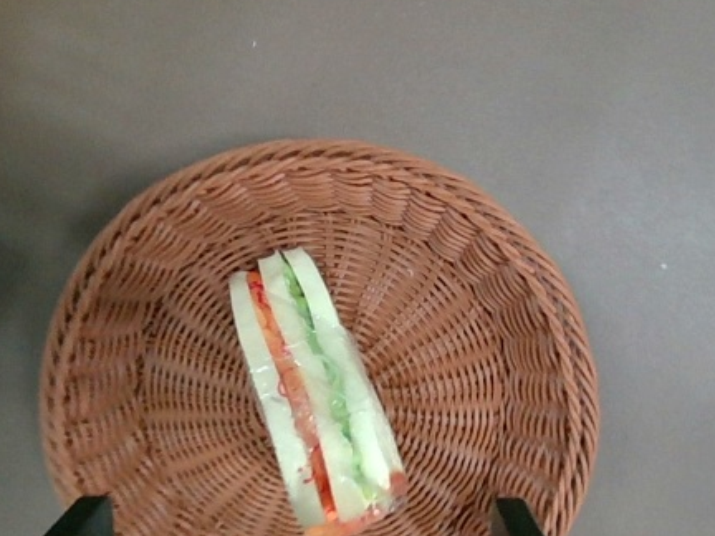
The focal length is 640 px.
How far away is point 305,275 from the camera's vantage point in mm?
332

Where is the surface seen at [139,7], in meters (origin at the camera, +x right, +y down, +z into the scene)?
(-0.122, -0.145, 0.365)

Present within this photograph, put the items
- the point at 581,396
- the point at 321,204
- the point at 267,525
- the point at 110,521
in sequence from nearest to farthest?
the point at 110,521, the point at 581,396, the point at 321,204, the point at 267,525

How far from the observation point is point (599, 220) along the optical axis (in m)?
0.371

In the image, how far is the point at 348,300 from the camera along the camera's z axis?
0.362 meters

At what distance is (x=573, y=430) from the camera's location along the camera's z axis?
0.324 m

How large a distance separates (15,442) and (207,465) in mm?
126

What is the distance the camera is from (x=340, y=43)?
36.4 cm

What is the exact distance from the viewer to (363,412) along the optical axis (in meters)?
0.280

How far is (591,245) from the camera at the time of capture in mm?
373

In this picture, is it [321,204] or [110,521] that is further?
[321,204]

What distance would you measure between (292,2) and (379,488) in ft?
0.864

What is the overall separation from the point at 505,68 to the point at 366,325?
16.3 centimetres

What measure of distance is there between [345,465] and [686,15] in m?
0.304

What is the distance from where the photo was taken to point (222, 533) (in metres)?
0.385

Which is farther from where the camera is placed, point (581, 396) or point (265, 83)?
point (265, 83)

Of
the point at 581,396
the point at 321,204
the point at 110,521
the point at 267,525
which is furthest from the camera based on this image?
the point at 267,525

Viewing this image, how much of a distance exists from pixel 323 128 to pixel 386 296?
0.102m

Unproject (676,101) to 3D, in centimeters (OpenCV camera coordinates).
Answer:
(17.8, -9.3, 36.4)

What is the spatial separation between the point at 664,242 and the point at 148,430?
32.3 cm

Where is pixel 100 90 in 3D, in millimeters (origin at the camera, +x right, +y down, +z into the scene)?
(-147, -101, 370)

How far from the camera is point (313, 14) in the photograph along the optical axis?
14.30 inches
